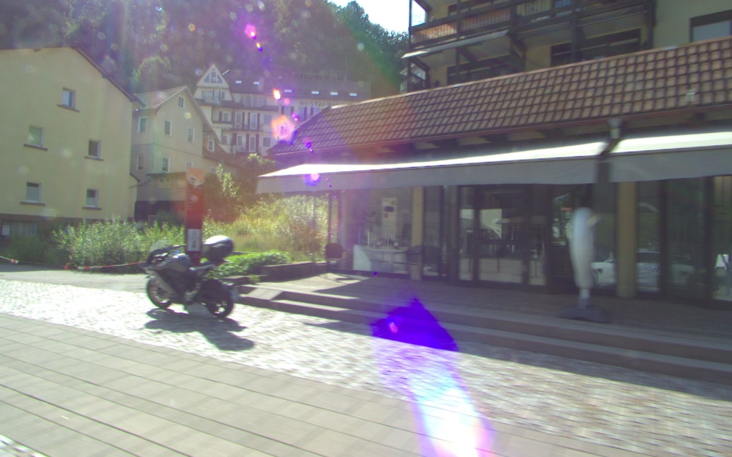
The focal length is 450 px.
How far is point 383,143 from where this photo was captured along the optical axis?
9.91 meters

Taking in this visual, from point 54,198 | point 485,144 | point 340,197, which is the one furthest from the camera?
point 54,198

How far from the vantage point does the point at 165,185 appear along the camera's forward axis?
1667 inches

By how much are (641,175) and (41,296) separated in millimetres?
11167

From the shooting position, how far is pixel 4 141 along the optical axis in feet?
92.2

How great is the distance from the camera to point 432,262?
11290mm

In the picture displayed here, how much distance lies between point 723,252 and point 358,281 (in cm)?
696

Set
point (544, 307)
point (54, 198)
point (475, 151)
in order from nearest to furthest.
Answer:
point (544, 307), point (475, 151), point (54, 198)

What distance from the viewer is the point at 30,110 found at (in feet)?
96.9

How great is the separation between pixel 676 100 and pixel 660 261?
2.95 metres

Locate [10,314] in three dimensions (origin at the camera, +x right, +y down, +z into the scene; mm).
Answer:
(-6029, 1402, 7437)

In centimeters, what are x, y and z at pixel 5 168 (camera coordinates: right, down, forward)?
(-2332, -373, 2816)

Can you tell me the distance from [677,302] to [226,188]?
37332mm

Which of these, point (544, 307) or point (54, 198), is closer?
point (544, 307)

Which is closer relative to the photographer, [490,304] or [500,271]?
[490,304]

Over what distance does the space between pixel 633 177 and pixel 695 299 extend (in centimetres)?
408

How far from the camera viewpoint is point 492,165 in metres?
7.01

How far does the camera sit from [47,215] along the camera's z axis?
30713 mm

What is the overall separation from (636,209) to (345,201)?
722cm

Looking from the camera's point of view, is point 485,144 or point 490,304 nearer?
point 490,304

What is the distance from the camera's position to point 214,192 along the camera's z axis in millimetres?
42802

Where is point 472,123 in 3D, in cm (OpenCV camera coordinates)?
(212, -202, 910)

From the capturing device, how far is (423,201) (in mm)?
11051
